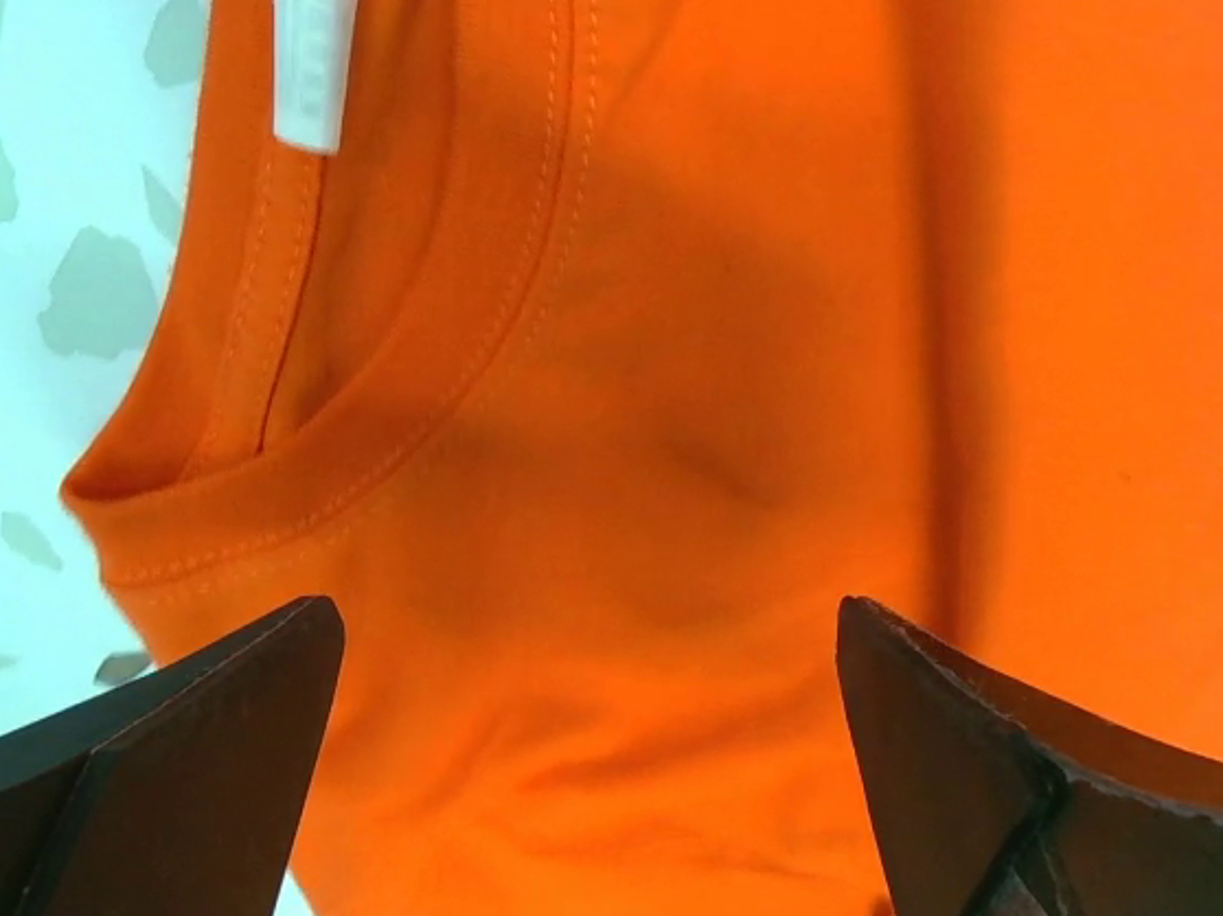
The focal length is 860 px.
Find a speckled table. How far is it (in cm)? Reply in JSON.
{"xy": [16, 292], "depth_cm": 15.7}
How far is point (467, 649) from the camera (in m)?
0.19
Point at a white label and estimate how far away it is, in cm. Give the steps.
Position in the image: (316, 40)
Endpoints: (275, 48), (349, 48)
Apparent size = 349 − 275 = 74 px
Real size ≈ 1.1 cm
Depth = focal length × real size ÷ apparent size = 860 × 1.1 ÷ 74 = 12.8 cm
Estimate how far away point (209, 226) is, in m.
0.15
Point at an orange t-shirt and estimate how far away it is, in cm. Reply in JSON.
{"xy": [838, 336], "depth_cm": 15.7}
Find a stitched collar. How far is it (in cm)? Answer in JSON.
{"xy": [323, 478], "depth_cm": 16.5}
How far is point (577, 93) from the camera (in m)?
0.14
